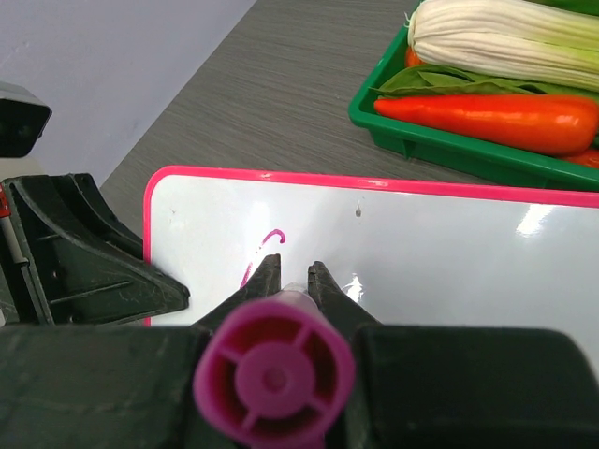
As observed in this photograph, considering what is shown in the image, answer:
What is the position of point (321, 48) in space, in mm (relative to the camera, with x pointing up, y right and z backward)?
(248, 29, -512)

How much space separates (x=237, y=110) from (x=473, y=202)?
1.416ft

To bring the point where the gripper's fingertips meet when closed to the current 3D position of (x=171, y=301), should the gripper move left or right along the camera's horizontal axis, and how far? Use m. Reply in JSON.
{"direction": "left", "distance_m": 0.077}

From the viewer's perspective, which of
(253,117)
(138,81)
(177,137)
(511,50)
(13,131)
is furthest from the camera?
(138,81)

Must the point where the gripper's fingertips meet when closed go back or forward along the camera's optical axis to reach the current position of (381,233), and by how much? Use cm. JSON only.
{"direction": "forward", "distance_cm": 2.0}

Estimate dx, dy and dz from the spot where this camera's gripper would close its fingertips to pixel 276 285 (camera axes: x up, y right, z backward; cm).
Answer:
(-0.2, -0.5, 2.9)

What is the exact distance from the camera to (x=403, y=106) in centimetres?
32.8

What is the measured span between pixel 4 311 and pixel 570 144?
376mm

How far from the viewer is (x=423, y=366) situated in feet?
0.105

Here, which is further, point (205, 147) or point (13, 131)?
point (205, 147)

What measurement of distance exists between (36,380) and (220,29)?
737 millimetres

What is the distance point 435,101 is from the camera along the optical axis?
1.023 ft

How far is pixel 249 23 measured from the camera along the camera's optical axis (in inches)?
24.00

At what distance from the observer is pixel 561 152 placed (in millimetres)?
262

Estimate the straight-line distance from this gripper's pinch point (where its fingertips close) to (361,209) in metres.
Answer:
0.047

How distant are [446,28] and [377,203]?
0.698 ft

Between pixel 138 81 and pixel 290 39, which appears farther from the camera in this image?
pixel 138 81

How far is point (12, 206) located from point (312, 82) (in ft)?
1.244

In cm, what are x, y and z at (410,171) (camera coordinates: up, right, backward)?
(5.4, 11.2, -37.5)

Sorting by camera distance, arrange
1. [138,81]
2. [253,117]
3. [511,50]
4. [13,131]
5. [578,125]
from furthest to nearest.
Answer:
[138,81] > [253,117] > [511,50] > [578,125] > [13,131]

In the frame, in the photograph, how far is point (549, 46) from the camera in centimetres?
27.2

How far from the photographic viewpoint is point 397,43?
37.5 centimetres

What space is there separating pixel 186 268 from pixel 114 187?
40.1 cm

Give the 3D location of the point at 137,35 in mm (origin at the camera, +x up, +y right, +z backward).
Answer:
(300, -259, -575)

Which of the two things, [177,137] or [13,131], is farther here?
[177,137]

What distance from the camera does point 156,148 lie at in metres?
0.554

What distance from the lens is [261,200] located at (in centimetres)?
19.7
